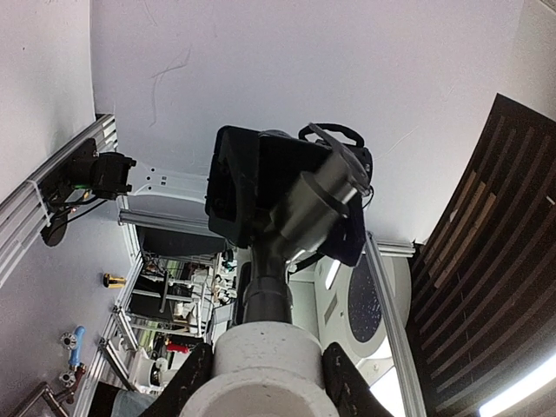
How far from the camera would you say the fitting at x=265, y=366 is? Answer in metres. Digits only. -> 0.074
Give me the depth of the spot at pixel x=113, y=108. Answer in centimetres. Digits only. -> 62.3
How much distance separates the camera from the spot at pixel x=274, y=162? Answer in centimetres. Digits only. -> 18.6
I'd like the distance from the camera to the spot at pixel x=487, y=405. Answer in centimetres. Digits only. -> 128.3
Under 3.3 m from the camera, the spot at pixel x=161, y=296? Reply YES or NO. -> YES
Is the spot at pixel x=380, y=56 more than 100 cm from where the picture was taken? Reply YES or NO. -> NO
